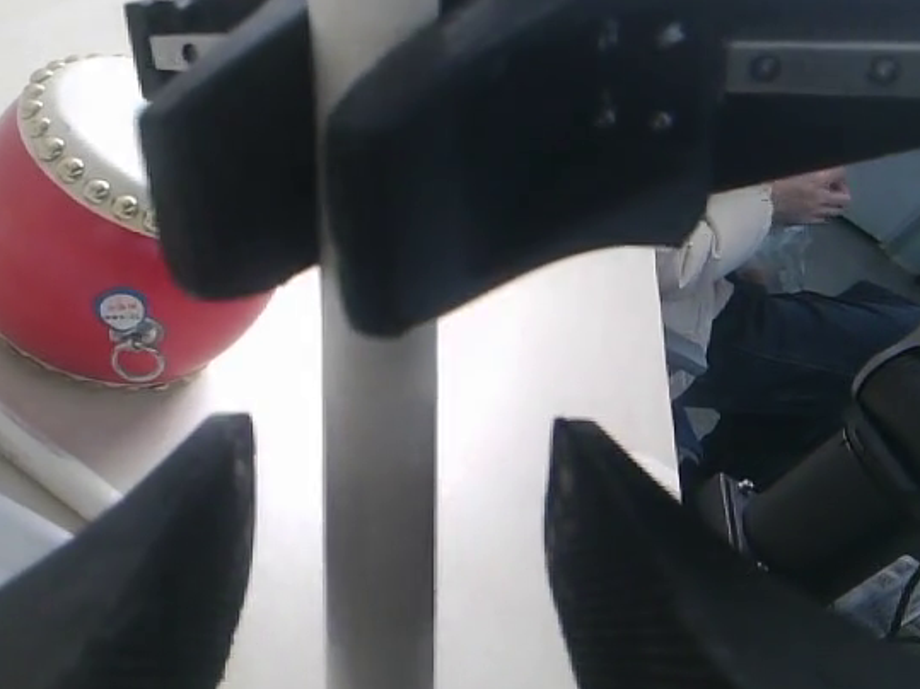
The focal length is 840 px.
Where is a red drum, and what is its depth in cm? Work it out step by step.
Pixel: (57, 256)
Edges: (6, 107), (173, 381)
Apparent size = sqrt((173 - 6)^2 + (381 - 107)^2) = 321 px
True size ≈ 12.7 cm
Depth = focal length * true size / apparent size = 840 * 12.7 / 321 = 33.2 cm
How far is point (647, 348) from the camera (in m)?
0.679
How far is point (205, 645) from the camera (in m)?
0.095
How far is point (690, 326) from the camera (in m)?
1.107
